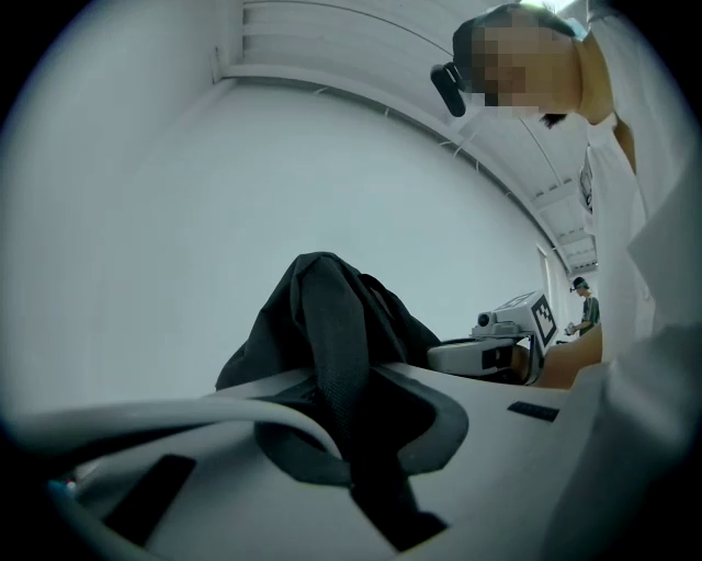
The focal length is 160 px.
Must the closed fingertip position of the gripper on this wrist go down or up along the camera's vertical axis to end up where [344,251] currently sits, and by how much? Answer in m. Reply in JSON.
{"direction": "up", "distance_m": 0.177}

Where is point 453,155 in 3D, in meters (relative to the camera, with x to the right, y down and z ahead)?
(0.973, -1.195, 1.208)

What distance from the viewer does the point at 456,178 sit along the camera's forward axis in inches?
44.84

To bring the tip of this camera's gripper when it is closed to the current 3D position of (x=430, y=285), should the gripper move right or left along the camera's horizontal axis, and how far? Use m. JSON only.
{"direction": "right", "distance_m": 0.410}

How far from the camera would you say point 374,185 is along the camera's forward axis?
2.735 ft

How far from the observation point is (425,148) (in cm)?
107.7

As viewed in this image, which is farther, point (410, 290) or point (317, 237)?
point (410, 290)

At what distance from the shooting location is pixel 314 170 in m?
0.738

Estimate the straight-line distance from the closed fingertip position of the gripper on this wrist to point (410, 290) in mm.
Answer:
727

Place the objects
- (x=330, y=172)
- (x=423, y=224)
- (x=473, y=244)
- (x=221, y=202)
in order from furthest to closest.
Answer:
(x=473, y=244) → (x=423, y=224) → (x=330, y=172) → (x=221, y=202)

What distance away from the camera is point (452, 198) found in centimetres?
105.5

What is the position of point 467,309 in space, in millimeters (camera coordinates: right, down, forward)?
(717, 185, 892)

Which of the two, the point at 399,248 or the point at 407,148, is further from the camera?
the point at 407,148

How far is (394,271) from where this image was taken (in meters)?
0.773

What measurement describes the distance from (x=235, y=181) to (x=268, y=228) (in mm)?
306

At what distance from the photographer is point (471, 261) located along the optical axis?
990 millimetres

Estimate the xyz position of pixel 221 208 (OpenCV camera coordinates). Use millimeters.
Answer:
(-549, -300, 558)

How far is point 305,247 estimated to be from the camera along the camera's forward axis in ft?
2.162

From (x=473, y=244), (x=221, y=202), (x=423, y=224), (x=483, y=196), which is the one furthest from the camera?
(x=483, y=196)

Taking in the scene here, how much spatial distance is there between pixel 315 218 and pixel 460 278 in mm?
901

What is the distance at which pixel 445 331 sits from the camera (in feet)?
2.626

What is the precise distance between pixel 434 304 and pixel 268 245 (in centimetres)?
83.8

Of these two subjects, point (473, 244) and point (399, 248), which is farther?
point (473, 244)

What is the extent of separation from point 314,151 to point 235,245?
0.644m

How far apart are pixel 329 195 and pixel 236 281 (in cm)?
55.9

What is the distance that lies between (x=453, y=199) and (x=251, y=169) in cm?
131.2

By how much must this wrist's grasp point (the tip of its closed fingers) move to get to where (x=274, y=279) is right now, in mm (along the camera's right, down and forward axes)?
(-300, -52, 485)
